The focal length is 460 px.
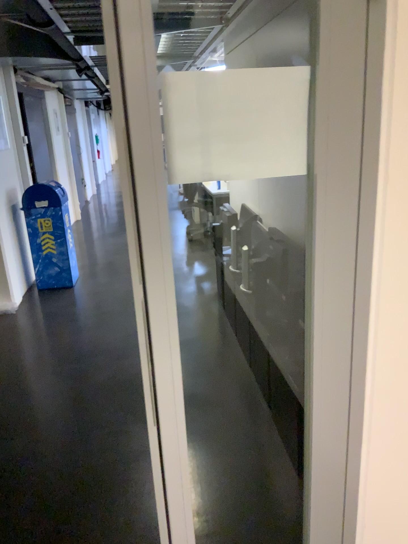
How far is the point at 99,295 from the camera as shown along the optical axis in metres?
4.43

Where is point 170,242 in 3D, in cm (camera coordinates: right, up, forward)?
(-7, 5, 93)

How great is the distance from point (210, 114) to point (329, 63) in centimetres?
25

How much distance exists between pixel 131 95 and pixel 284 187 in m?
1.92

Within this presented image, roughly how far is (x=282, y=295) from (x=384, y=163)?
1559 mm

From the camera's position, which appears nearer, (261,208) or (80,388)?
(80,388)

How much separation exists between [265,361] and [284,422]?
477 millimetres

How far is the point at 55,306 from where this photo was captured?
4.24 metres

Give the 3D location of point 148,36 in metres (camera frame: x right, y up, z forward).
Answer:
(-0.10, 0.41, 0.82)

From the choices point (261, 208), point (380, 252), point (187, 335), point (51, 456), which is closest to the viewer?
point (380, 252)

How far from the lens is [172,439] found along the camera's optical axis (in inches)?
41.8

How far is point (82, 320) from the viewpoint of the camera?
12.7 feet

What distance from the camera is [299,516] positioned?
74.4 inches

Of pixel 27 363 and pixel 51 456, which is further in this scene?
pixel 27 363

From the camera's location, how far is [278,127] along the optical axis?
0.95 m

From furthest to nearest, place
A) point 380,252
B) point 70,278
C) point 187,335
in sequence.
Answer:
1. point 70,278
2. point 187,335
3. point 380,252

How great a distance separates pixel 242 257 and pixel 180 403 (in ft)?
8.21

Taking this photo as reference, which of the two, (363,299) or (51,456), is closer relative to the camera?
(363,299)

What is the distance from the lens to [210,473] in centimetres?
212

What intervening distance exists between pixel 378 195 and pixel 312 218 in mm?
143

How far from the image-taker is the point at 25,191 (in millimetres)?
4543

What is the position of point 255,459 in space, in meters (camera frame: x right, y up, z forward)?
(0.25, -0.93, 2.19)

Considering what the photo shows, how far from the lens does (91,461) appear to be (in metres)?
2.23
